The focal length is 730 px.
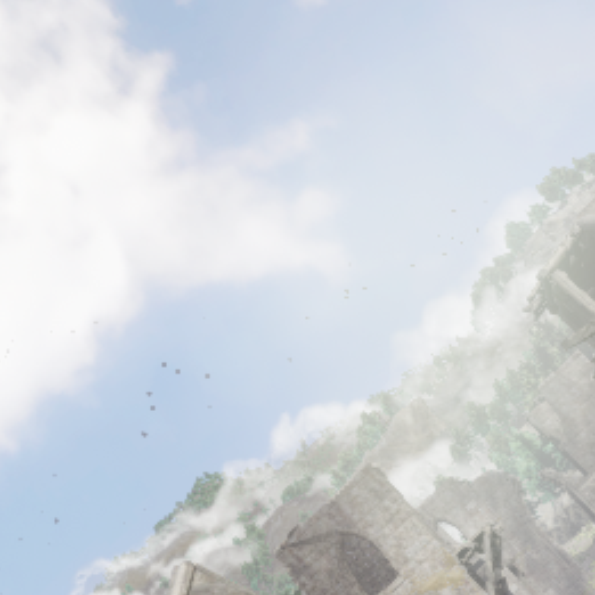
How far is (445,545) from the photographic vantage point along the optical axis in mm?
34095

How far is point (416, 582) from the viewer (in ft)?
105

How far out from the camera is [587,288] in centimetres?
3331

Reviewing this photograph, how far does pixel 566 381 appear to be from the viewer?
55901 mm

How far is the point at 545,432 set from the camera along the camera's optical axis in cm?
5900

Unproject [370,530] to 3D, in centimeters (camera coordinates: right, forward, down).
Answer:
(291, 3320, 1000)

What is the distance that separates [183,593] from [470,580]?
17542 millimetres

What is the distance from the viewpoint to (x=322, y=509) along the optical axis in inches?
1342

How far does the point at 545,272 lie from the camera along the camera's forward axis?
27.4m

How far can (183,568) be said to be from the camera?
18235 mm

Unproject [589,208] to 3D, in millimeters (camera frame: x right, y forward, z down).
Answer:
(10263, 27371, -3331)

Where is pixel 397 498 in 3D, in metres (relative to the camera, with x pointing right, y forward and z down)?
(4.12, 33.32, 8.63)

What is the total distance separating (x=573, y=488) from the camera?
53700 millimetres
